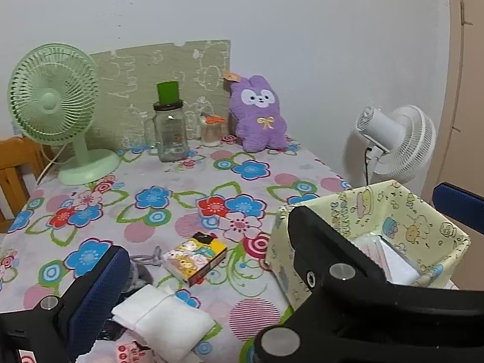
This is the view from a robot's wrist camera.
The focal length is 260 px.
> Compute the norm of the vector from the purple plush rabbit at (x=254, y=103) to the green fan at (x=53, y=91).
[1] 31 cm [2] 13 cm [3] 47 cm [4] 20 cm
[3] 47 cm
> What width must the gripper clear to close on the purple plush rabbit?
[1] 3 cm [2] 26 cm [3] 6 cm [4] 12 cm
[4] 12 cm
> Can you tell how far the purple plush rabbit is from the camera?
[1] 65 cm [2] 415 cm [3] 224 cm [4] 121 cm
[1] 65 cm
